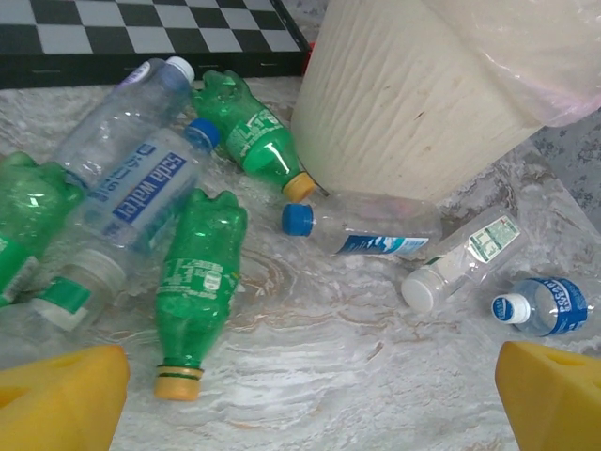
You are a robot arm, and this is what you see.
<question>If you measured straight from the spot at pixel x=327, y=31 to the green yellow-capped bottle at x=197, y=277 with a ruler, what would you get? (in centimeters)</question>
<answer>24.5 cm.</answer>
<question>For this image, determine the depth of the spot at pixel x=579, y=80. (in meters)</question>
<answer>0.245 m.</answer>
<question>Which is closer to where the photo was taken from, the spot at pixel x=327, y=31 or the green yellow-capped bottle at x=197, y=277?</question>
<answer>The green yellow-capped bottle at x=197, y=277.</answer>
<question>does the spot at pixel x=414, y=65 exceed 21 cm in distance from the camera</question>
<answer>Yes.</answer>
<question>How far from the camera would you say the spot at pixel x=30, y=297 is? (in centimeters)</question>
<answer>27.3 cm.</answer>
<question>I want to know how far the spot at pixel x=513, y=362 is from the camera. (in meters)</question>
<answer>0.086 m.</answer>
